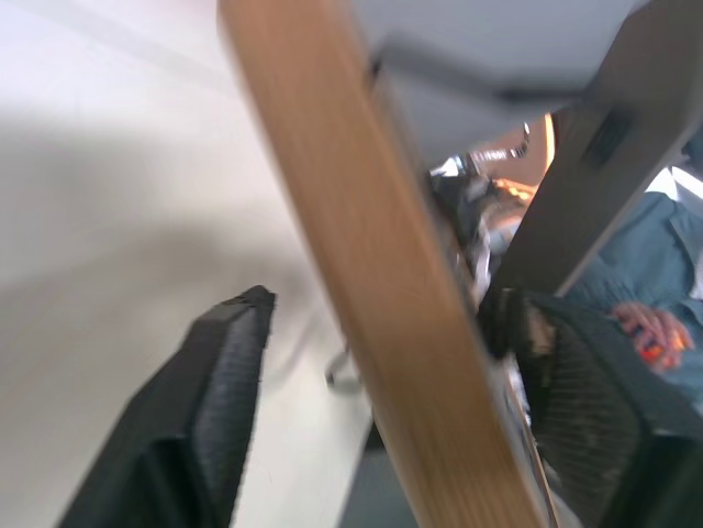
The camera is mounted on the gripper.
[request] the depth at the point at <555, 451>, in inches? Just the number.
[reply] 3.1
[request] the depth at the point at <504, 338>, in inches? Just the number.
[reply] 3.9
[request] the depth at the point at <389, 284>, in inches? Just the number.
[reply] 3.5
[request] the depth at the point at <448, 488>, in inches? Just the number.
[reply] 3.4
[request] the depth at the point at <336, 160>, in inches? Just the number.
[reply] 3.6
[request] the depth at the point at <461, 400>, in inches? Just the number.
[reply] 3.4
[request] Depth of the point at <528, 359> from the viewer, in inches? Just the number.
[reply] 3.5
